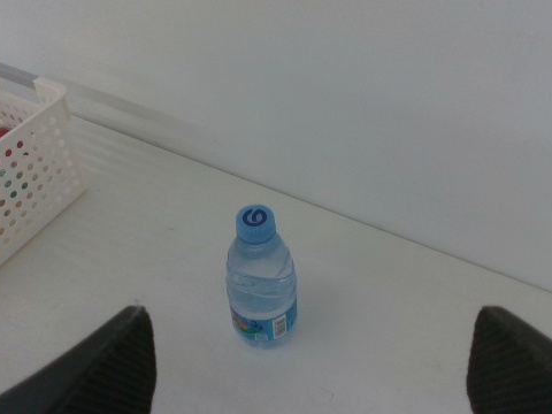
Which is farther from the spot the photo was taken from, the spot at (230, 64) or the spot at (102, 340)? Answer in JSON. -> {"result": "spot at (230, 64)"}
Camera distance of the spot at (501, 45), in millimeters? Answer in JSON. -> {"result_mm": 410}
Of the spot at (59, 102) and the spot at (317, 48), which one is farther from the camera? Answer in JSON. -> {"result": "spot at (59, 102)"}
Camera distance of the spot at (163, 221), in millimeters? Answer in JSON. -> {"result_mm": 638}
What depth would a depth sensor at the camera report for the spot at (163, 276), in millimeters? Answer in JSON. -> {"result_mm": 577}
